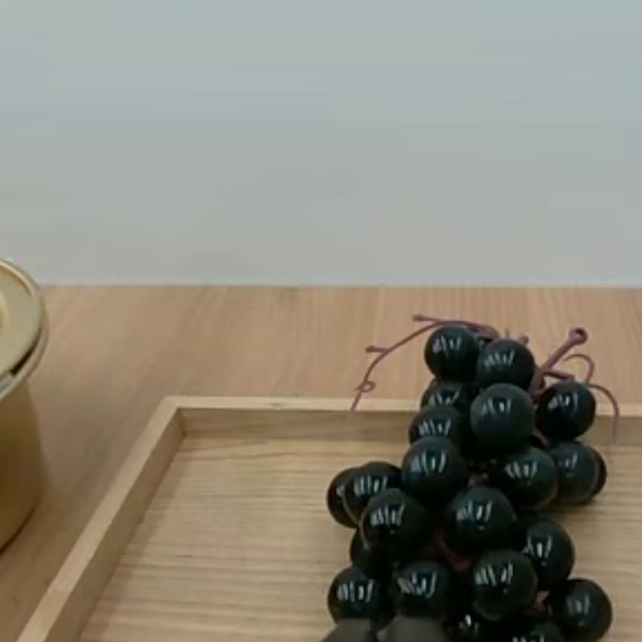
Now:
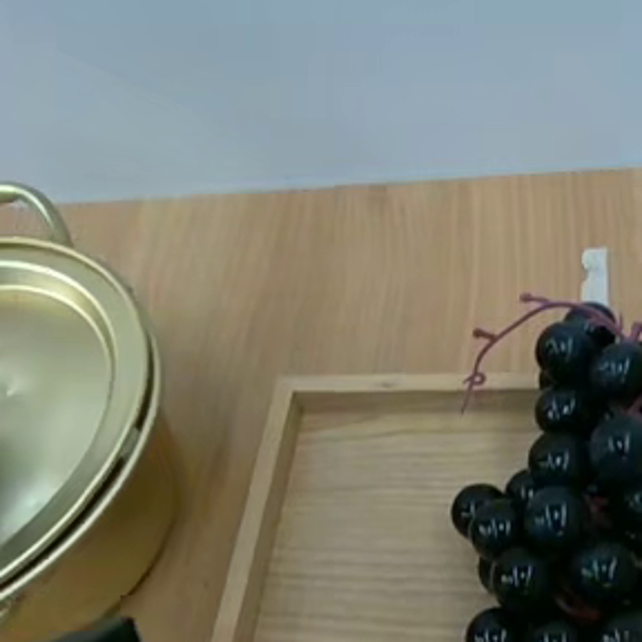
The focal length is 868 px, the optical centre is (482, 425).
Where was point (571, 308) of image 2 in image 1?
[462, 325]
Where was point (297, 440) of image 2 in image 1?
[175, 455]
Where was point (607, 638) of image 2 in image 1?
[480, 576]
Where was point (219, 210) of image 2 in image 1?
[132, 297]
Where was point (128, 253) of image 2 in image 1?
hidden
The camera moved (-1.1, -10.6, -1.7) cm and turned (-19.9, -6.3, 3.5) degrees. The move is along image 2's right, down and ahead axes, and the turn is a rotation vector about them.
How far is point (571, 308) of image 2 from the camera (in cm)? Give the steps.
Same point in image 1: (462, 325)
Lens distortion: small
With the camera's turn undone = (462, 325) rotated by (19.9, 6.3, -3.5) degrees = (545, -10)
Shift in y = -10 - 308 = -318 px
Pixels from centre = -10 - 425 = -435 px
Depth = (focal length × move down - pixels from centre × move ahead) / shift = (868 × (-10.6) - (-435) × (-1.7)) / (-318) = (-9200.8 - 739.5) / (-318) = -9940.3 / (-318) = 31.3 cm
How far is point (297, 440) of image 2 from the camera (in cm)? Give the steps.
Same point in image 1: (175, 455)
Lens distortion: small
With the camera's turn undone = (175, 455) rotated by (19.9, 6.3, -3.5) degrees = (261, 165)
Shift in y = 165 - 440 = -275 px
Pixels from centre = 165 - 425 = -260 px
Depth = (focal length × move down - pixels from centre × move ahead) / shift = (868 × (-10.6) - (-260) × (-1.7)) / (-275) = (-9200.8 - 442) / (-275) = -9642.8 / (-275) = 35.1 cm
